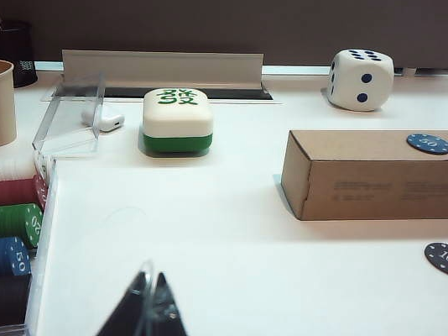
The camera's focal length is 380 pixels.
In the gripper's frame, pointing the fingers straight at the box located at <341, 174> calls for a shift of 149 millimeters right and 123 millimeters down.
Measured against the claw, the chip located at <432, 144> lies right.
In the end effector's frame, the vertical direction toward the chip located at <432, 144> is down.
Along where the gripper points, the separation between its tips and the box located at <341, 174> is 228 millimeters.
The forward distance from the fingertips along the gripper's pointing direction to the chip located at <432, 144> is 258 millimeters.
